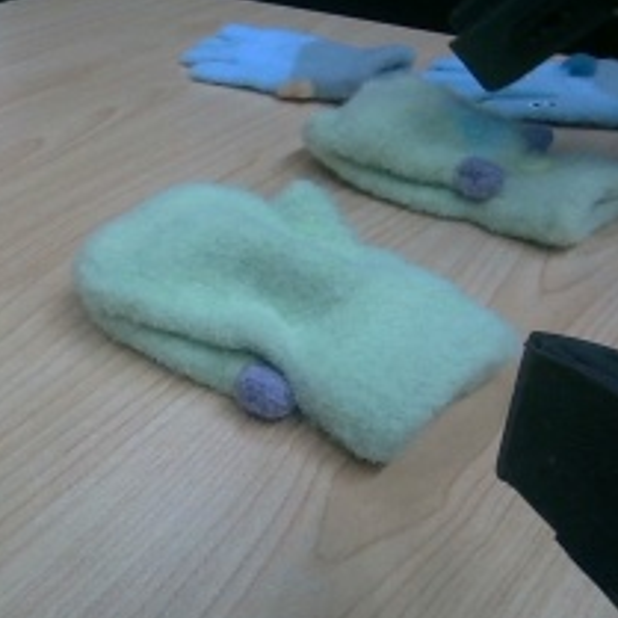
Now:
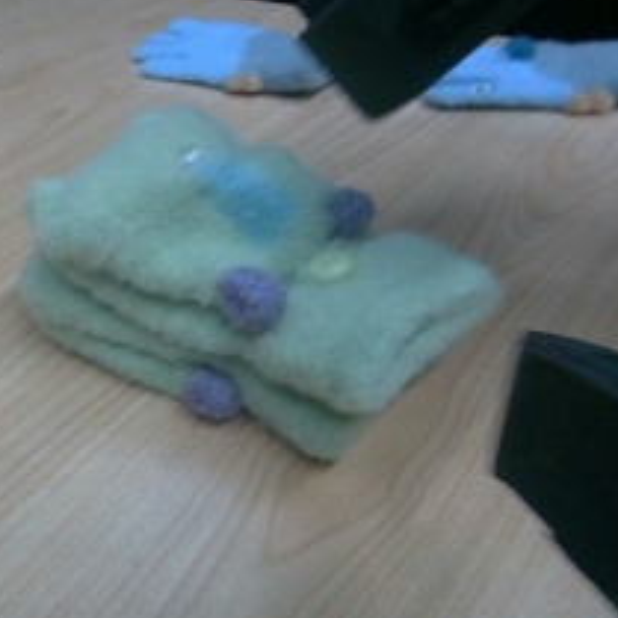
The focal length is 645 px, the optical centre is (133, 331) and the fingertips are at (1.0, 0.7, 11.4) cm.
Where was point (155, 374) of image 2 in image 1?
[206, 369]
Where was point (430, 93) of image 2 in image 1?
[486, 105]
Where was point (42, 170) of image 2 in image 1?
[91, 166]
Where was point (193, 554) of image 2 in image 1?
[243, 550]
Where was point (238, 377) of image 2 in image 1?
[289, 377]
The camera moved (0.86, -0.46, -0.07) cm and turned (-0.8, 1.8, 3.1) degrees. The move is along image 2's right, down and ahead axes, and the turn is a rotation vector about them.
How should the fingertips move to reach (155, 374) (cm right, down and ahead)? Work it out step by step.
Same point in image 1: (206, 369)
Lens distortion: small
Corrected for the turn = (206, 369) rotated by (0.8, -1.8, -3.1) degrees = (187, 356)
Disparity in x = 187 − 155 = 32 px
Pixels from centre = 187 − 133 = 54 px
Depth = (focal length × move right − pixels from centre × move ahead) / disparity = (645 × 0.86 − 54 × (-0.07)) / 32 = (554.7 − (-3.78)) / 32 = 558.48 / 32 = 17.5 cm
Right of the camera = (x − centre x) × depth / focal length = (155 − 133) × 17.5 / 645 = 0.6 cm
Down from the camera = (y − centre y) × depth / focal length = (374 − 331) × 17.5 / 645 = 1.2 cm
From the fingertips = (right, down, depth) − fingertips = (0.6, 1.2, 17.5) − (1.0, 0.7, 11.4) = (-0.4, 0.5, 6.1) cm
Would closing now pinch that exact spot? no
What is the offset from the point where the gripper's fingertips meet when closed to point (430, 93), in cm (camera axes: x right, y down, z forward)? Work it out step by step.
Same point in image 1: (486, 105)
Lens distortion: small
Corrected for the turn = (486, 105) rotated by (0.8, -1.8, -3.1) degrees = (449, 81)
Disparity in x = 449 − 430 = 19 px
Pixels from centre = 449 − 133 = 316 px
Depth = (focal length × move right − pixels from centre × move ahead) / disparity = (645 × 0.86 − 316 × (-0.07)) / 19 = (554.7 − (-22.12)) / 19 = 576.82 / 19 = 30.4 cm
Right of the camera ≈ 14.1 cm
Down from the camera ≈ -11.4 cm
From the fingertips = (right, down, depth) − fingertips = (14.1, -11.4, 30.4) − (1.0, 0.7, 11.4) = (13.1, -12.1, 19.0) cm
Would closing now pinch that exact spot? no
